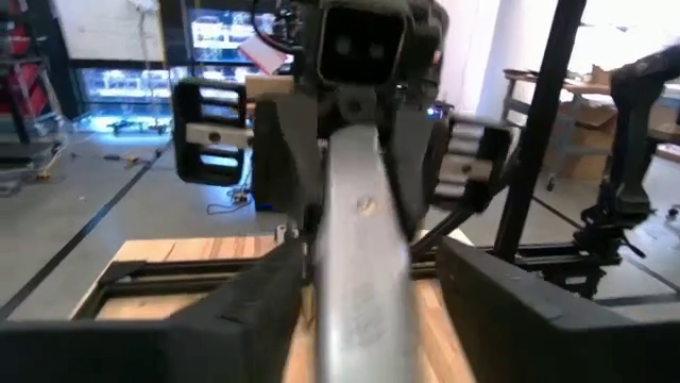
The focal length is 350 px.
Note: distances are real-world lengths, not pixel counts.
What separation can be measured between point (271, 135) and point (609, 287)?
268.0 centimetres

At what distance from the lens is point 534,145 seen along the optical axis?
575mm

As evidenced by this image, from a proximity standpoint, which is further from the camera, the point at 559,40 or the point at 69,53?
the point at 69,53

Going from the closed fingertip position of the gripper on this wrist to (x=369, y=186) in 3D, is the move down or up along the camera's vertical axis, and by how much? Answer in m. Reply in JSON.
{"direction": "up", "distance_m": 0.022}

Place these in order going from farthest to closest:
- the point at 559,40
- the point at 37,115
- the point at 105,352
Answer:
the point at 37,115 > the point at 559,40 > the point at 105,352

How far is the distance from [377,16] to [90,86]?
5.534 m

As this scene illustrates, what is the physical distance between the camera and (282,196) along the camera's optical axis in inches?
5.84

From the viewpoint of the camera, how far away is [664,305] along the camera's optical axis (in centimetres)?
202.6

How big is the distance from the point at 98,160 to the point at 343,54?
14.923ft

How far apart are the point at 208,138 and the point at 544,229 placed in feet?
10.072

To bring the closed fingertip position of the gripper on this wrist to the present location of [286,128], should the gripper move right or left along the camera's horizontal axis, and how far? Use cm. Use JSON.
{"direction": "left", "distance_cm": 3.5}

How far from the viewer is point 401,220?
0.122 metres

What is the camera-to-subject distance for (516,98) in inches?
154.15

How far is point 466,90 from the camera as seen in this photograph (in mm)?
4247

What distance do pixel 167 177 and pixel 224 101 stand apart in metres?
3.728

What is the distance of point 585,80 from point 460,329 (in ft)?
14.019

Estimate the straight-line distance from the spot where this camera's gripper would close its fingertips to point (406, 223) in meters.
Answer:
0.019

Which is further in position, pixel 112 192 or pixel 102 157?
pixel 102 157

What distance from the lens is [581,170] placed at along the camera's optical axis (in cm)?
355.3

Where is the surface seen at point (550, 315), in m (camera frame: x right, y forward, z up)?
(0.037, 0.060, -0.021)

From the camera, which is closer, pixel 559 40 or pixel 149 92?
pixel 559 40

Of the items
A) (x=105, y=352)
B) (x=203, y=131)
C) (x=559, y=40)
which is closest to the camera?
(x=105, y=352)

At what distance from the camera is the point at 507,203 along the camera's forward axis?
63.9cm

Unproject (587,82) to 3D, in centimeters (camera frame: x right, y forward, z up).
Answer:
(239.6, 333.8, 109.9)

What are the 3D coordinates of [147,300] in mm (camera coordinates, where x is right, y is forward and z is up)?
(-328, 574, -178)

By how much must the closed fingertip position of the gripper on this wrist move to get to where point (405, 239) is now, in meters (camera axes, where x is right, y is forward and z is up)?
(0.010, 0.003, 0.004)

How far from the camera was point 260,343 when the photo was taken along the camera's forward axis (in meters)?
0.065
